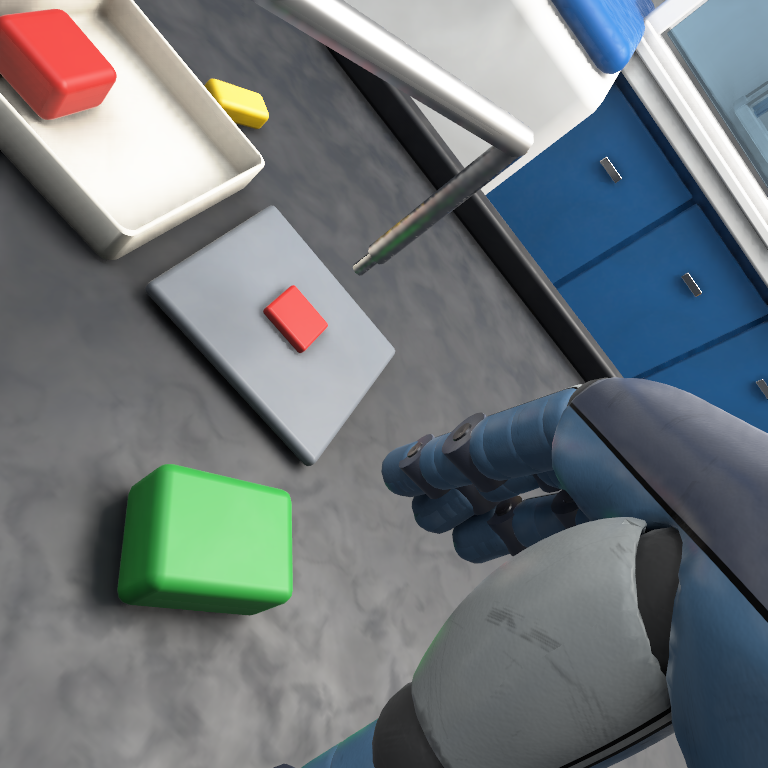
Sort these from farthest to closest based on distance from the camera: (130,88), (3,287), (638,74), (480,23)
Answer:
(638,74) > (480,23) > (130,88) > (3,287)

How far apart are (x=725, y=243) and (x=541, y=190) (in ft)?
2.245

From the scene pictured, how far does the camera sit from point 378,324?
63.6 cm

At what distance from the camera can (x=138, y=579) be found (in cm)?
34.2

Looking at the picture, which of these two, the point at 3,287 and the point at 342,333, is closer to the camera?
the point at 3,287

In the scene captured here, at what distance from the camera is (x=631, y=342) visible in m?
2.720

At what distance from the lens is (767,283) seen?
2360 millimetres

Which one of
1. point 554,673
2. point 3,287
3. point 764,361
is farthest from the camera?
point 764,361

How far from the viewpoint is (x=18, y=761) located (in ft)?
0.990

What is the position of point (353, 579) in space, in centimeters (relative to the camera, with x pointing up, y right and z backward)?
(-14.0, -2.2, -48.2)

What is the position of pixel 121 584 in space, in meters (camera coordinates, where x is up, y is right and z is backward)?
(-0.106, -0.139, -0.355)

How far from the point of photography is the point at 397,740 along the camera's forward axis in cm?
8.7

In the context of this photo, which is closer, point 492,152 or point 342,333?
point 492,152

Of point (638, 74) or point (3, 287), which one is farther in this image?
point (638, 74)

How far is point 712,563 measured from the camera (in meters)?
0.067

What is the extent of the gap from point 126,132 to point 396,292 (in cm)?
28.7

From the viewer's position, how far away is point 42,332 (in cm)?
39.7

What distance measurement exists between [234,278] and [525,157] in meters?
1.539

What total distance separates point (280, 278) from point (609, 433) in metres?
0.465

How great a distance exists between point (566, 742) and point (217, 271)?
1.510 feet

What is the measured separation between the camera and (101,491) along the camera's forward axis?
0.381m

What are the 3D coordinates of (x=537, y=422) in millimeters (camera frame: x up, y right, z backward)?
(-7, 29, -129)

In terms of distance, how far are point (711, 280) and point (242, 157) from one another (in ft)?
7.662
